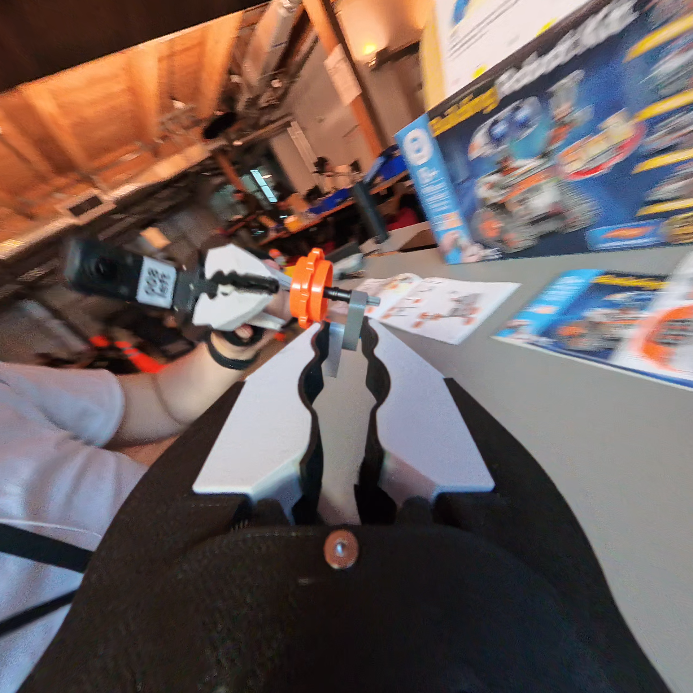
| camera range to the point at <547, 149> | 30.8 cm |
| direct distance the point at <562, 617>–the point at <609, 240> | 41.4 cm |
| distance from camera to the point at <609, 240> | 32.3 cm |
